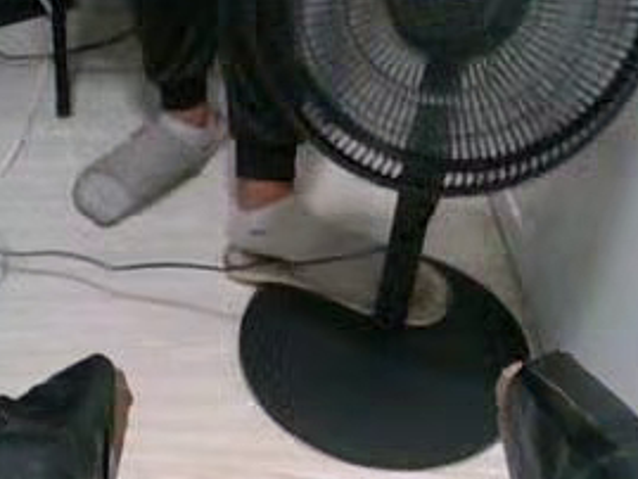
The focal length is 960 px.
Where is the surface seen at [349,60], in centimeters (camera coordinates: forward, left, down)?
(82.9, -2.4, -15.1)

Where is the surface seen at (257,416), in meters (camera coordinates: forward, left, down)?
(1.012, 0.066, 0.185)

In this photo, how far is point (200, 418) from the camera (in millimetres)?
1003

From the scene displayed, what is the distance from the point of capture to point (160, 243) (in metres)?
1.201

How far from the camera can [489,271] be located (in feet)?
3.964

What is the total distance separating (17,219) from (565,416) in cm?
119.5

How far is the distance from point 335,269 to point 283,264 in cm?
6.4

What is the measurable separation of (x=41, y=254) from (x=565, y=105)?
66.9 centimetres

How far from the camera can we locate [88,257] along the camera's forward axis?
1.171 m

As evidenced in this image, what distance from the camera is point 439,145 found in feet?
2.717

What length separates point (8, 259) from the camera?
45.48 inches

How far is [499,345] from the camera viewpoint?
1082 millimetres

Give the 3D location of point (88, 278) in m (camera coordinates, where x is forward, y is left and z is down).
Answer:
(1.143, 0.277, 0.046)

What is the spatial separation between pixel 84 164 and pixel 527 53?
0.713m

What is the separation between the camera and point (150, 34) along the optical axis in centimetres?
119.0

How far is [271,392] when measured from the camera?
3.355 ft
